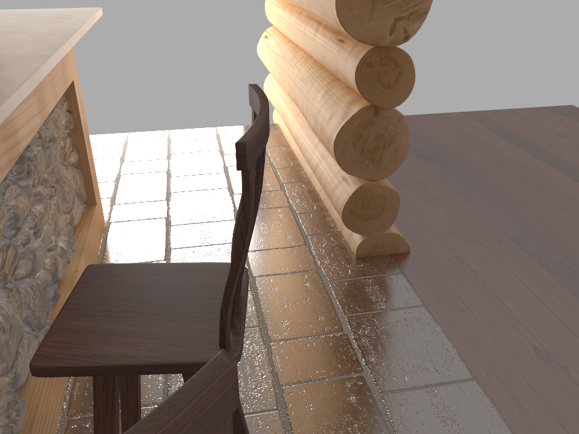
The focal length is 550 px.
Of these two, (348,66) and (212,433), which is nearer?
(212,433)

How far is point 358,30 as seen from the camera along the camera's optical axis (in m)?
2.44

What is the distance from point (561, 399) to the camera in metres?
2.13

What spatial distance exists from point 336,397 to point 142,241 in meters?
1.66

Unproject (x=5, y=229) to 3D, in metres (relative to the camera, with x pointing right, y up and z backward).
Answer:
(-0.99, -0.05, -1.92)

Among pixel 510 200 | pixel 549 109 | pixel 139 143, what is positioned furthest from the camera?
pixel 549 109

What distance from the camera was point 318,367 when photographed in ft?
7.57

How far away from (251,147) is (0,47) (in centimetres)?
160

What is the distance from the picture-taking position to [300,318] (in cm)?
260

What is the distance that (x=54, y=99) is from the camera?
8.13 ft

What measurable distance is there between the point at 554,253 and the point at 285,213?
164 centimetres

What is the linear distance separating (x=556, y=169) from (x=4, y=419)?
160 inches

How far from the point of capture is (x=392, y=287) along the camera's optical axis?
9.27 feet

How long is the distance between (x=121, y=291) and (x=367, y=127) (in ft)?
5.76

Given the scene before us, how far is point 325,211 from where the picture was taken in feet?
11.9

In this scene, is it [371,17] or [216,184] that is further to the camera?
[216,184]

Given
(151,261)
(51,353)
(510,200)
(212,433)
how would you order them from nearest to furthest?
(212,433) < (51,353) < (151,261) < (510,200)

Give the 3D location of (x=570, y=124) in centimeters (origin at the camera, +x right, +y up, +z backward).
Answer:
(273, 90, -529)

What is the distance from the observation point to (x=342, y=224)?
3355mm

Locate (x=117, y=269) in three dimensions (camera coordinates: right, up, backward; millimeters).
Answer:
(-442, -135, -1411)

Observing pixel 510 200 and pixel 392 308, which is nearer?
pixel 392 308

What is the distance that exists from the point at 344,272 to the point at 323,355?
683 mm

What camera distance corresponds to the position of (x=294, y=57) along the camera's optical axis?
13.2ft
